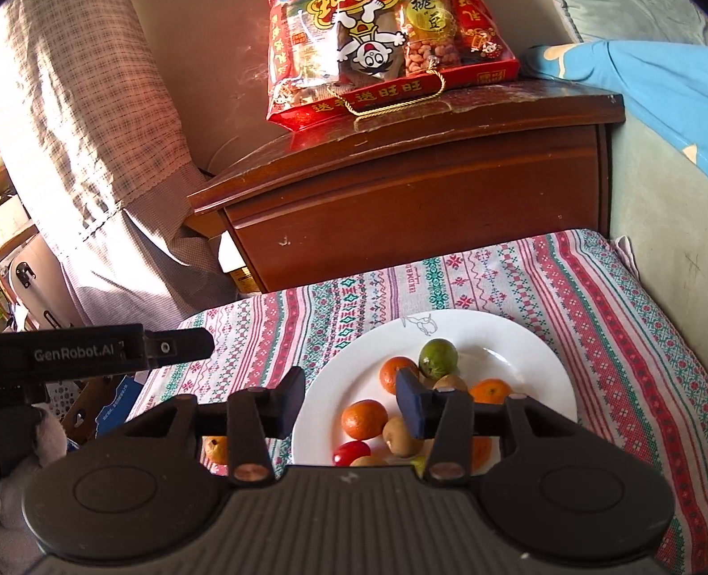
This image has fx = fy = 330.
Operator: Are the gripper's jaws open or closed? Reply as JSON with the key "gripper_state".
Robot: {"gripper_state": "open"}
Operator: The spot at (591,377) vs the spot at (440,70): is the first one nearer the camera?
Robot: yes
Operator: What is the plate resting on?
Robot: A table covered with a patterned, striped cloth.
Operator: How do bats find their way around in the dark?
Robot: Most bats make high-pitched sounds and listen for the echoes.
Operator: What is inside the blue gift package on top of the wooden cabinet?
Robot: The package is red, not blue; it holds bagged snacks.
